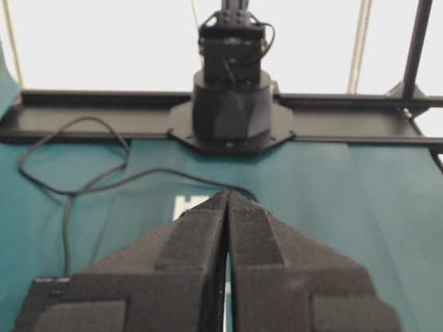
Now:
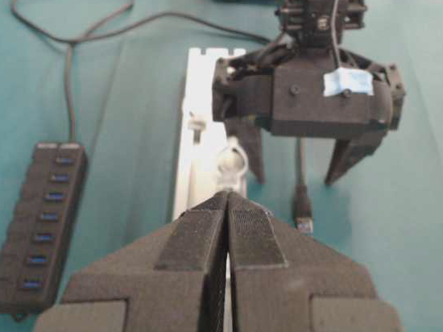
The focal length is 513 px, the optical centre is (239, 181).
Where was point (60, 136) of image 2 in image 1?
[55, 272]
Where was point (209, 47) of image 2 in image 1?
[192, 195]
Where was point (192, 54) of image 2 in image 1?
[178, 201]
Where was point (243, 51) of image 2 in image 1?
hidden
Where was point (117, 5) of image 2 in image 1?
[113, 163]
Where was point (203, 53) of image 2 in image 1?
[187, 200]
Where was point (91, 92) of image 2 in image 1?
[86, 235]
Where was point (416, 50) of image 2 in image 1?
[373, 196]
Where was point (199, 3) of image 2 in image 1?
[184, 162]
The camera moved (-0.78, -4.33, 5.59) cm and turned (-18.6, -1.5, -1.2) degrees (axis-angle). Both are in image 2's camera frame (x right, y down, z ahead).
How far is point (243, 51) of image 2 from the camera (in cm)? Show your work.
Match in image 1: hidden, so can't triangulate
Depth: about 56.5 cm
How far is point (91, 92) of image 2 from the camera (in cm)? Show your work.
Match in image 1: (86, 235)
Lens distortion: small
Without the rotation = (86, 235) rotated by (18.6, 1.5, 1.2) degrees = (98, 63)
Shift in y = 63 - 92 = -29 px
Pixels from centre = 63 - 181 = -118 px
Depth = (focal length * move down - pixels from centre * move ahead) / shift = (513 * (-4.33) - (-118) * 5.59) / (-29) = (-2221.29 - (-659.62)) / (-29) = -1561.67 / (-29) = 53.9 cm
